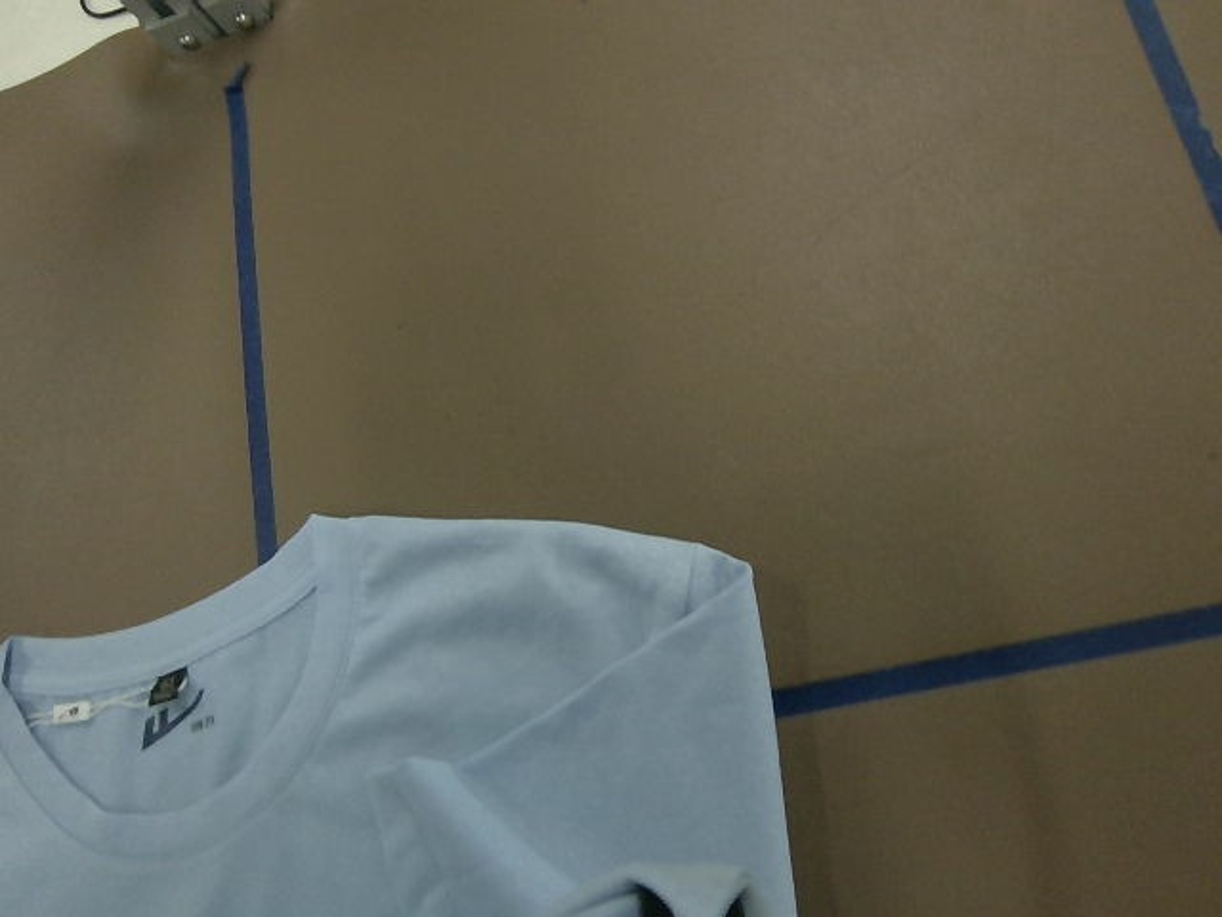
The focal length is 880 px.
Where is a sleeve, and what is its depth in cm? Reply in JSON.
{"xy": [631, 801], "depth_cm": 31.6}
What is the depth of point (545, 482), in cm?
35.7
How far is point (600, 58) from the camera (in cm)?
40.1
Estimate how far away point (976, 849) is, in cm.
28.6
